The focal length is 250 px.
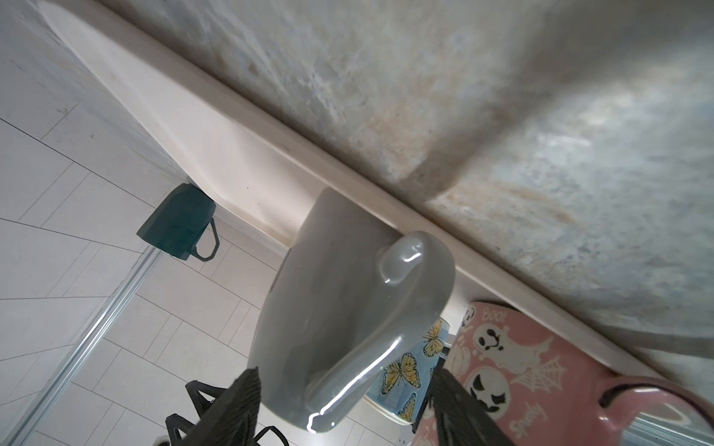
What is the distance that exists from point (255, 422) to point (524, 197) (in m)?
0.116

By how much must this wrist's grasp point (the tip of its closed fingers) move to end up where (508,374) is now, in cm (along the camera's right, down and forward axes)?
(8.9, 1.6, 3.9)

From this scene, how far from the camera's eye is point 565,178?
66 millimetres

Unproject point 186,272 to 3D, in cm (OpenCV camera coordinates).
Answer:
(-48.5, 9.1, 76.9)

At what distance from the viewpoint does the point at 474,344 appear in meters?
0.154

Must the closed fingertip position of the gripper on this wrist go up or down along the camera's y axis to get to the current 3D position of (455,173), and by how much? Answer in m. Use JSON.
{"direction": "up", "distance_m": 0.072}

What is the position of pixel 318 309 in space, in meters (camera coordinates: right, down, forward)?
(-0.011, 0.028, 0.109)

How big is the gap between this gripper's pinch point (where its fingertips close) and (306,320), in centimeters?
2.8

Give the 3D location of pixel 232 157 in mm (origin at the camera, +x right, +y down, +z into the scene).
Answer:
(-84, -58, 188)

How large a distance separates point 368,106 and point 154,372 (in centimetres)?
93.4

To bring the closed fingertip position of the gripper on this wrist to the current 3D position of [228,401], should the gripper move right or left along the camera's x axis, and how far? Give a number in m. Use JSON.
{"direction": "left", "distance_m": 0.034}

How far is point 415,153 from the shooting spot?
87 millimetres

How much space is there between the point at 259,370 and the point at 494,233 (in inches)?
4.58

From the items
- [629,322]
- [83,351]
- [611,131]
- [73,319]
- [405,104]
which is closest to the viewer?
[611,131]

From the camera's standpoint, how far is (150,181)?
2.042 ft

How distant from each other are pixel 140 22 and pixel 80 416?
1006 millimetres

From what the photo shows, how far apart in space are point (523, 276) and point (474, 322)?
0.180 feet

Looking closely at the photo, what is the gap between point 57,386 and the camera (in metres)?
0.662

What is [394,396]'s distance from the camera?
262 millimetres

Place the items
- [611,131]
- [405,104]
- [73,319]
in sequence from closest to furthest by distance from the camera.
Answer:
[611,131] < [405,104] < [73,319]

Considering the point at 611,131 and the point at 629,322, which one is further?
the point at 629,322

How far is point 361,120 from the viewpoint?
87 millimetres

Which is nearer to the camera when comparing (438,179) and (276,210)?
(438,179)

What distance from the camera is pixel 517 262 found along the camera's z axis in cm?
11.2

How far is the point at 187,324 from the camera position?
751mm
